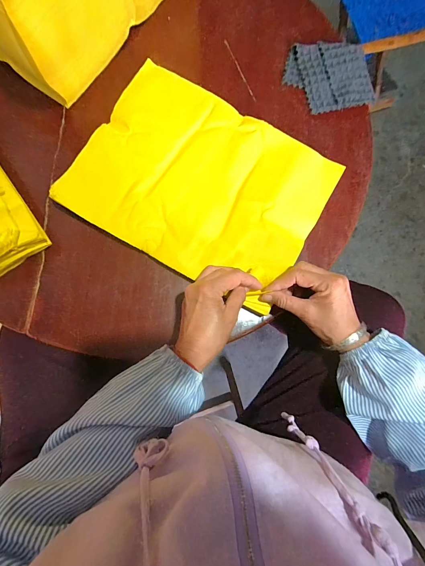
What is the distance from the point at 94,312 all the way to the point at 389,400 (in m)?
0.39

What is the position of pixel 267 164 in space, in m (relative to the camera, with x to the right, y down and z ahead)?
(0.085, -0.183, 0.421)

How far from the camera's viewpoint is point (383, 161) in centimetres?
104.0

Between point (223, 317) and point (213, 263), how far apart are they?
99mm

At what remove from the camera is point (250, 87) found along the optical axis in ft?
1.54

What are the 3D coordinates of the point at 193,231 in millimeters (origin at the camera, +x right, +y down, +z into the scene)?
(-29, -77, 405)

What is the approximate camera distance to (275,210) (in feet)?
1.33

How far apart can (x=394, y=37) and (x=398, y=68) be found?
492 millimetres

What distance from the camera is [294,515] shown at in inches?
7.31

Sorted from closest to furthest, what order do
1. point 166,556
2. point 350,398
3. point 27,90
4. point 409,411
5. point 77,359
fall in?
1. point 166,556
2. point 409,411
3. point 350,398
4. point 77,359
5. point 27,90

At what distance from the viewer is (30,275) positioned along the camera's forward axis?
39.7 centimetres

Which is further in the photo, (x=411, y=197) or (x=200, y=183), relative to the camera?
(x=411, y=197)

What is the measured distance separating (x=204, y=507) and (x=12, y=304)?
14.57 inches

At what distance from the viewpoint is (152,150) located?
1.351ft

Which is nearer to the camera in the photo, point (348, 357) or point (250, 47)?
point (348, 357)

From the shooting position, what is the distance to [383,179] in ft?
3.39

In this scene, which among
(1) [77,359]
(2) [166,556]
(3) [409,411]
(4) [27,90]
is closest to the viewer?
(2) [166,556]

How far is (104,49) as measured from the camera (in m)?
0.43

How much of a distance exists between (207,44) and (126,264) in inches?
16.25

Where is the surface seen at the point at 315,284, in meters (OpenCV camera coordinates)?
(0.129, 0.002, 0.340)

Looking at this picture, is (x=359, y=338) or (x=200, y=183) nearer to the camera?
(x=359, y=338)

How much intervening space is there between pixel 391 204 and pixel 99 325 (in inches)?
42.81

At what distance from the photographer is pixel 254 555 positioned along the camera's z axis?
174 millimetres
